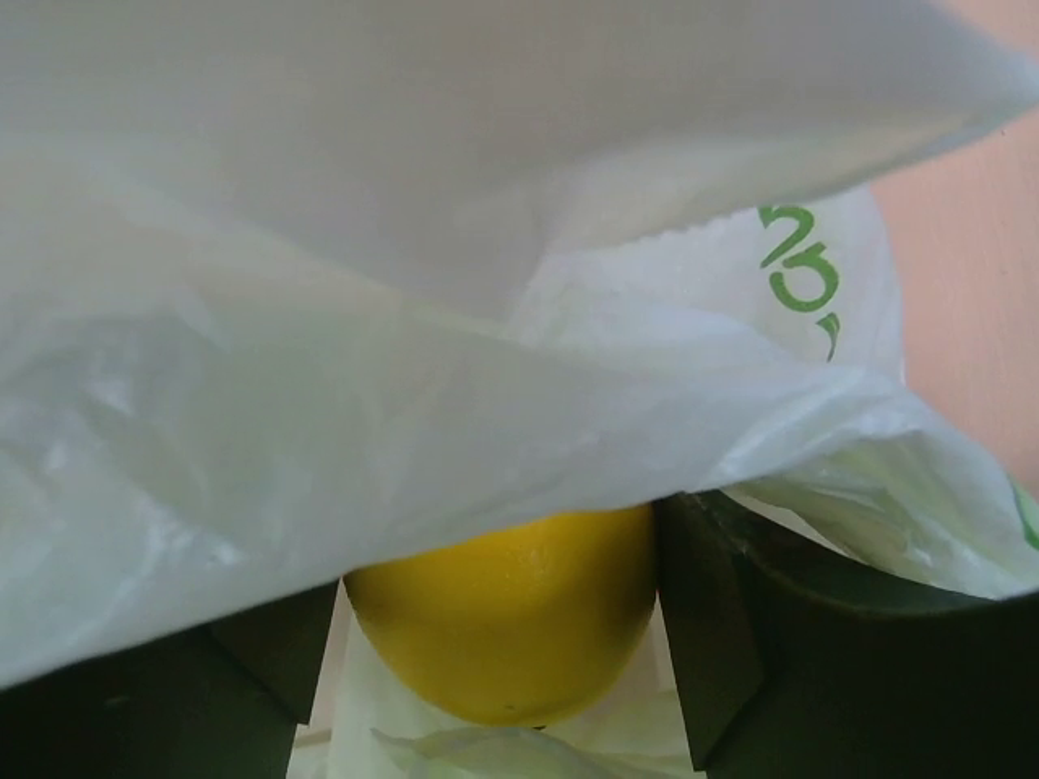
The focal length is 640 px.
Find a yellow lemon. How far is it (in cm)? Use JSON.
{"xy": [510, 625], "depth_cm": 10.9}
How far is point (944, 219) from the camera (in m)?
0.184
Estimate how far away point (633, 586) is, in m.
0.120
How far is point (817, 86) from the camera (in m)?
0.168
